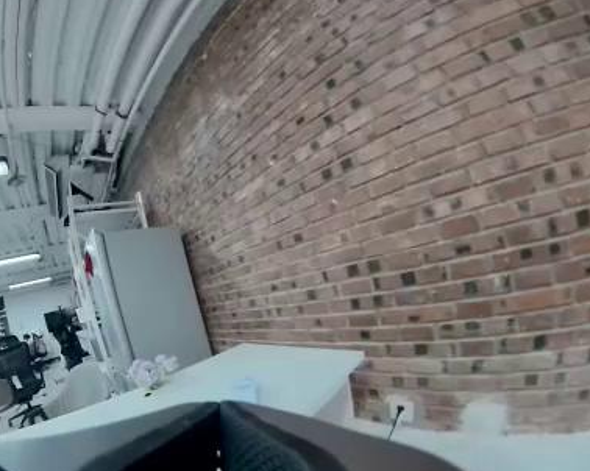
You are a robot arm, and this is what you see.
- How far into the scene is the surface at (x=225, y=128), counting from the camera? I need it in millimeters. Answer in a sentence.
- Relative to the camera, the surface at (x=225, y=128) sits at a depth of 1180 mm.
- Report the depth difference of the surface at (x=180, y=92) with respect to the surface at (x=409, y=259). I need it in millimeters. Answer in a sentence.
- Relative to the camera, the surface at (x=180, y=92) is deeper than the surface at (x=409, y=259) by 642 mm.
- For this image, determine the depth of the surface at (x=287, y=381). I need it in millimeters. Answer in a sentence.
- The photo places the surface at (x=287, y=381) at a depth of 581 mm.
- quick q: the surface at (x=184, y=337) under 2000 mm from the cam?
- Yes
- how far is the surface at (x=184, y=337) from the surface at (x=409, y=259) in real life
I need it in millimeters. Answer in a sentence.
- Between the surface at (x=409, y=259) and the surface at (x=184, y=337), the distance is 1208 mm.
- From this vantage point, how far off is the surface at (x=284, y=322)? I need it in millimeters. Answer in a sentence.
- The photo places the surface at (x=284, y=322) at a depth of 1047 mm.
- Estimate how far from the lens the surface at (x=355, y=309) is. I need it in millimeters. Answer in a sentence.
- The distance between the camera and the surface at (x=355, y=309) comes out to 857 mm.
